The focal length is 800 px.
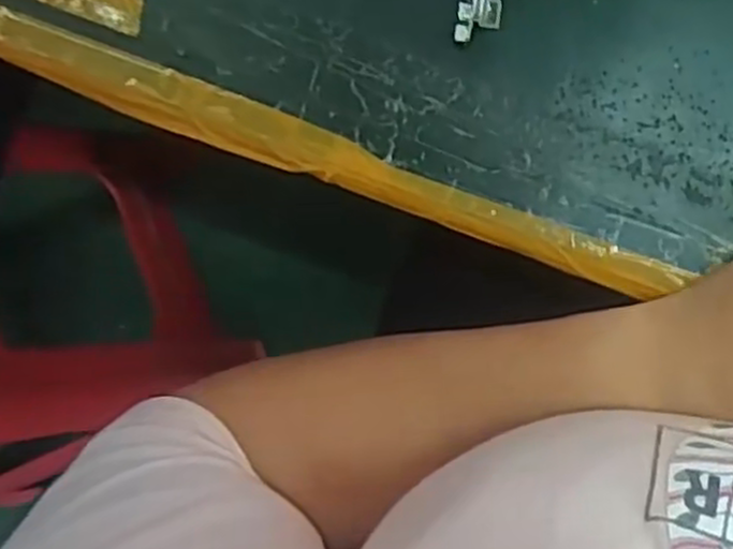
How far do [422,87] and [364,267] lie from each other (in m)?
0.67

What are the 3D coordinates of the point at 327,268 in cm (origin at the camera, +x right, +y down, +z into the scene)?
(-4.0, -1.2, 102.7)

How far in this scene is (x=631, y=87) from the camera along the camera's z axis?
0.33m

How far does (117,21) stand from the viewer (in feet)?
1.27

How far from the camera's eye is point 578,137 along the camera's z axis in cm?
33.8

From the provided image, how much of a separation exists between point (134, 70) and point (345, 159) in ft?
0.35

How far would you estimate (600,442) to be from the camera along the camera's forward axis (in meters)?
0.27

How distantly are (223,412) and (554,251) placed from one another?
146 millimetres

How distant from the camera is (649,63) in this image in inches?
12.89

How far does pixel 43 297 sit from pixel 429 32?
71.2cm

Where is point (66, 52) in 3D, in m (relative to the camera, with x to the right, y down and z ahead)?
(-0.133, -0.105, 0.397)

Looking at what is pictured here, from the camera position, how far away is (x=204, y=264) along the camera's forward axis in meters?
1.00

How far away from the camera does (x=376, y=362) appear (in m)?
0.35

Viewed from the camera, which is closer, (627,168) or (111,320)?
(627,168)

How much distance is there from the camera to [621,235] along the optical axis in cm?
33.4

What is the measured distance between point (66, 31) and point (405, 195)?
0.17 m

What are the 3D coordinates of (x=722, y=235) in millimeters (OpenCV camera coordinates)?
(153, -15, 322)

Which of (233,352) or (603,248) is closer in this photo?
(603,248)

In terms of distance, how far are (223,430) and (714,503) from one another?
0.18 metres

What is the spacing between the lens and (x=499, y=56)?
34.3 cm
